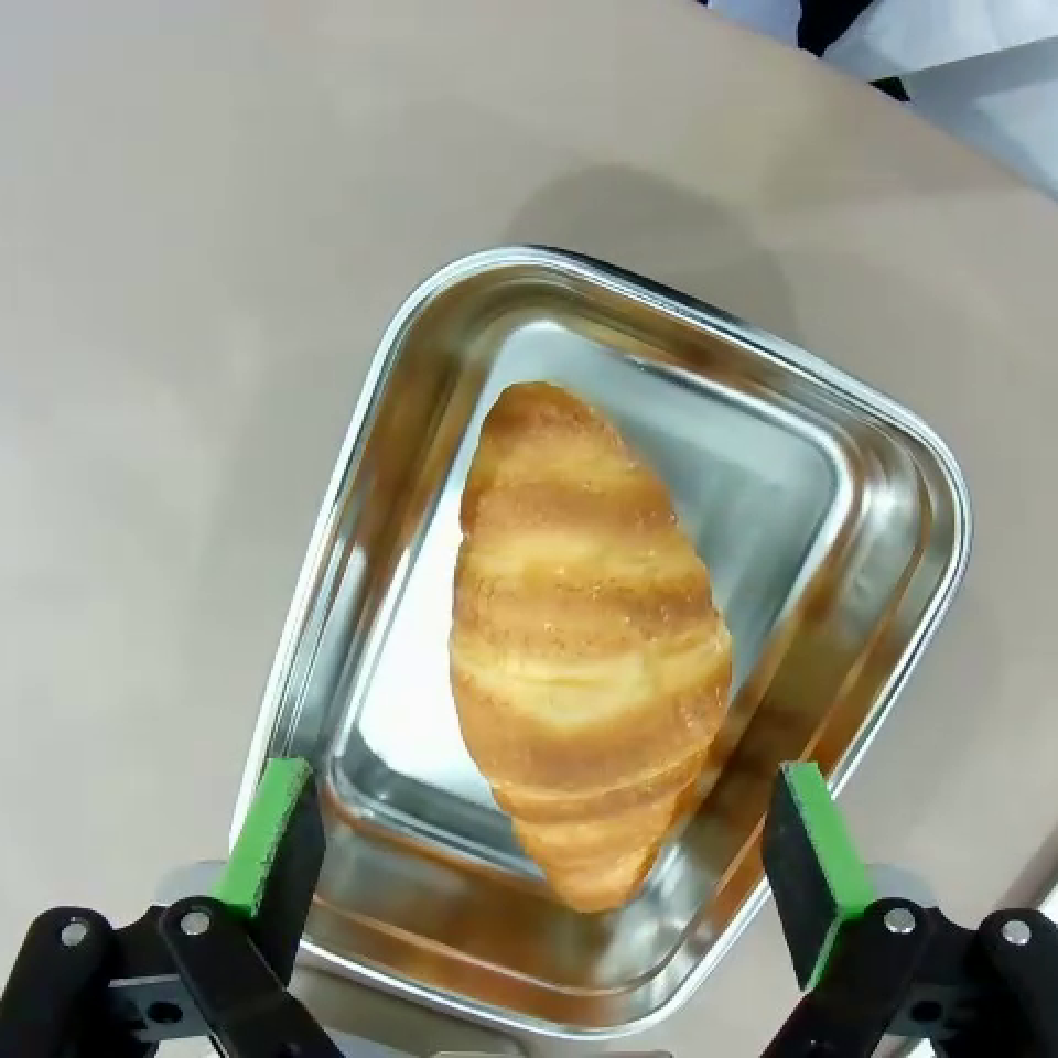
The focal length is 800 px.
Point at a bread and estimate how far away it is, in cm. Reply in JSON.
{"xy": [587, 640], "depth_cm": 16.9}
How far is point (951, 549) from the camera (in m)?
0.150
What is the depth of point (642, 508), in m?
0.177
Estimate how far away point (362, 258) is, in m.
0.194
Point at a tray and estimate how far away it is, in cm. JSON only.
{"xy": [818, 497], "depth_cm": 19.9}
